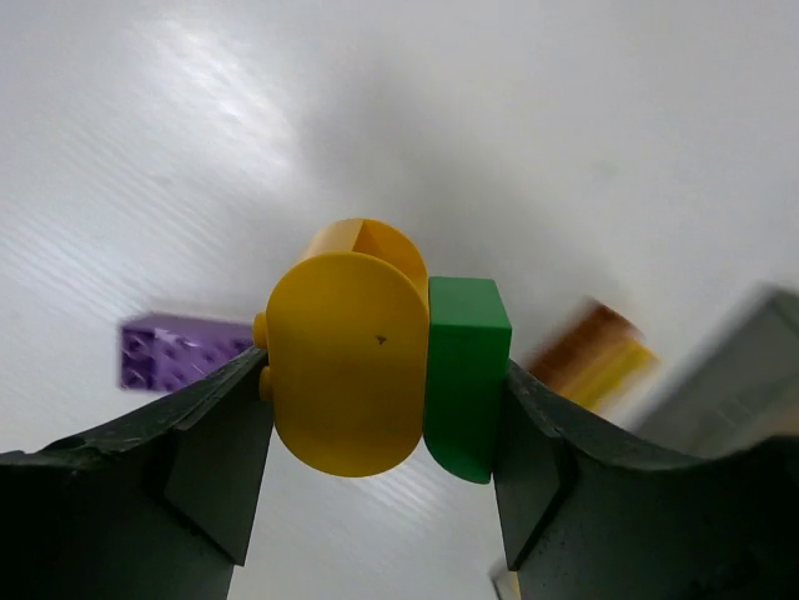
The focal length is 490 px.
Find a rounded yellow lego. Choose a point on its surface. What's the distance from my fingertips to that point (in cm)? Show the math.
Where the fingertips would meet: at (379, 359), depth ≈ 14.9 cm
Rounded yellow lego: at (345, 325), depth ≈ 11.6 cm
Ahead = object depth − fingertip depth = 11.6 − 14.9 = -3.3 cm
Right of the fingertips ≈ -0.7 cm
Down from the fingertips ≈ -1.2 cm
Total distance = √(ahead² + right² + down²) = √((-3.3)² + (-0.7)² + (-1.2)²) = 3.6 cm
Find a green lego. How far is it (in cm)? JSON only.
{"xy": [470, 325], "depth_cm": 11.6}
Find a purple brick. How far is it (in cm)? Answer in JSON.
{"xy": [170, 350], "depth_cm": 21.2}
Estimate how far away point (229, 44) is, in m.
0.197
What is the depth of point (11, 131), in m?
0.196
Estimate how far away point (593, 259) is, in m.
0.248
